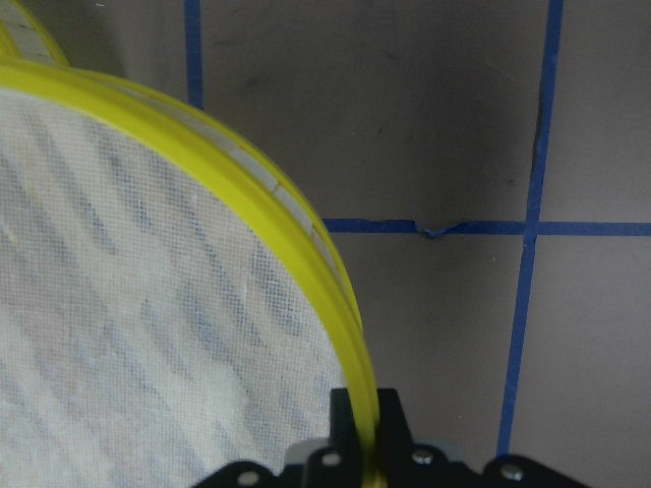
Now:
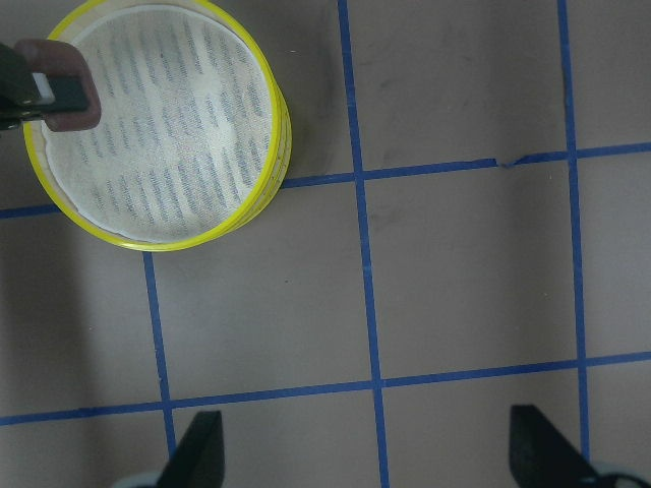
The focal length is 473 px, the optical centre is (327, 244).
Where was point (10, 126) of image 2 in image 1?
moved
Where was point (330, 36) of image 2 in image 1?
out of view
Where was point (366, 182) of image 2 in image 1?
hidden
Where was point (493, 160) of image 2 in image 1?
[412, 223]
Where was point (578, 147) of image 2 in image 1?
[542, 219]
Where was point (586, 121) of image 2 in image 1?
[562, 181]
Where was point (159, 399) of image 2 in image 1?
out of view
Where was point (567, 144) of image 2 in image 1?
[526, 213]
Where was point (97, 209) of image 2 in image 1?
out of view
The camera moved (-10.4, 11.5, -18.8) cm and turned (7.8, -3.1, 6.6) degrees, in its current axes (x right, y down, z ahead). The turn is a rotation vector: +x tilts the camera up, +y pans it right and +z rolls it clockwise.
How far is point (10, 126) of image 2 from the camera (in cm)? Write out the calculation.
In image 1: it moved, so can't triangulate
Estimated depth ≈ 29.9 cm
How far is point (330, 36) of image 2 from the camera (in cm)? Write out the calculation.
In image 1: out of view, so can't triangulate
Estimated depth ≈ 50.9 cm
